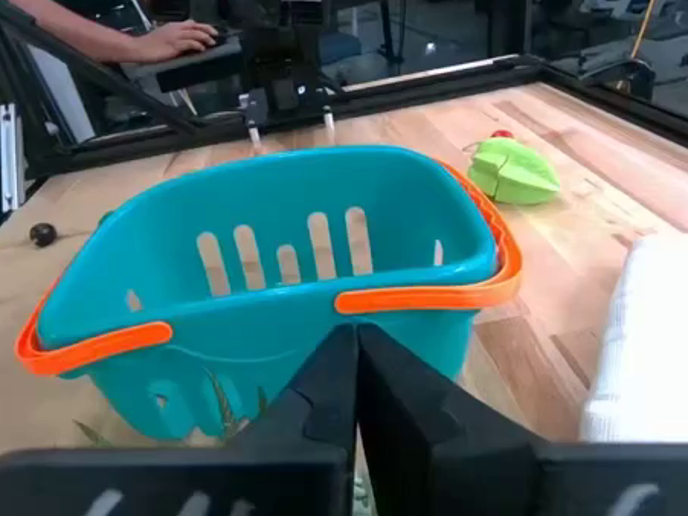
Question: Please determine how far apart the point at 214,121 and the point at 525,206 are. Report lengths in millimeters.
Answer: My estimate is 486 mm.

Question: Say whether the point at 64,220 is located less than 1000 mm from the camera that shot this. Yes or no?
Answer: Yes.

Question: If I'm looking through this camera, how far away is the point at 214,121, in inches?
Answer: It's about 28.8 in away.

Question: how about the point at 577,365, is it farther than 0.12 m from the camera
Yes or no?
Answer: Yes.

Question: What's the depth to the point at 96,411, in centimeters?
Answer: Roughly 29.2 cm.

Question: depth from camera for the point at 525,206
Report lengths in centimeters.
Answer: Roughly 43.7 cm.

